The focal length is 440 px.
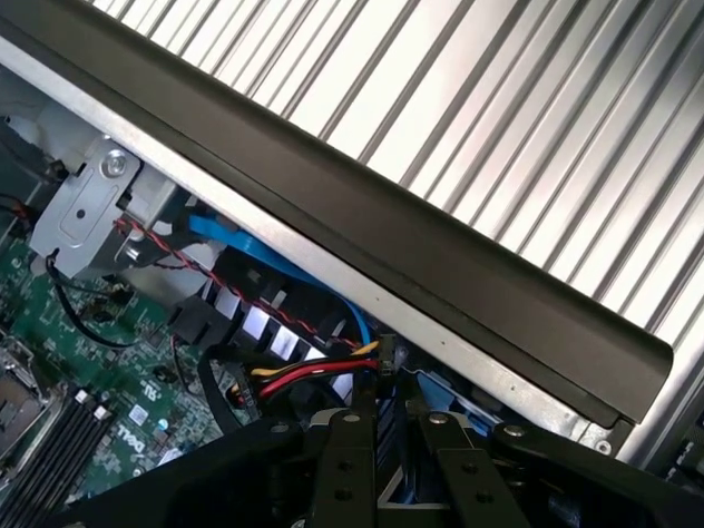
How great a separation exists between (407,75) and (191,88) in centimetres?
22.0

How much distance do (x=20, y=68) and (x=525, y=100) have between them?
12.80 inches

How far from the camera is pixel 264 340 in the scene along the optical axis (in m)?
0.25

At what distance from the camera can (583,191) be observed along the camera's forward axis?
32.6cm

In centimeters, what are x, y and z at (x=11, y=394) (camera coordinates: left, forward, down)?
(27.8, 35.3, 10.7)

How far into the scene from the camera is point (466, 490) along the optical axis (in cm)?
7.5

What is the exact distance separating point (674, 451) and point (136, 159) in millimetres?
384

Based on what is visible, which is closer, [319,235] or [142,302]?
[319,235]

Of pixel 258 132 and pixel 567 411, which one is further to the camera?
pixel 258 132

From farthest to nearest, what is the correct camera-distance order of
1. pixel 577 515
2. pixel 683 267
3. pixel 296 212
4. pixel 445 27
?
pixel 445 27, pixel 683 267, pixel 296 212, pixel 577 515

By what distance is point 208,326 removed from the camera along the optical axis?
0.848 feet

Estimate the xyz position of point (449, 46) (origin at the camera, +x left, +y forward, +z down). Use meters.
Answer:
(-0.080, 0.358, -0.179)

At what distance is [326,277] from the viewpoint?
16.9 centimetres

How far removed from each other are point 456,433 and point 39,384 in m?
0.34

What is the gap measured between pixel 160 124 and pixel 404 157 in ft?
0.68

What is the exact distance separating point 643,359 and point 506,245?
0.19 m

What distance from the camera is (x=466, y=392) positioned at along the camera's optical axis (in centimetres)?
16.8

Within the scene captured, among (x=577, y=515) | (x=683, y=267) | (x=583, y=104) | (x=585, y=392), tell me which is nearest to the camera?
(x=577, y=515)

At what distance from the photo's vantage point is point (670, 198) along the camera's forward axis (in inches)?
12.41

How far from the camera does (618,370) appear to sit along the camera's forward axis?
14.7 cm

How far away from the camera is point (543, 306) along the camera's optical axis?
6.09 inches

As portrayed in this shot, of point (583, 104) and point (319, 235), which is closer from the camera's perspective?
point (319, 235)

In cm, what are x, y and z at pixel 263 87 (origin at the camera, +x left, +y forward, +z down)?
(7.7, 38.1, -15.4)
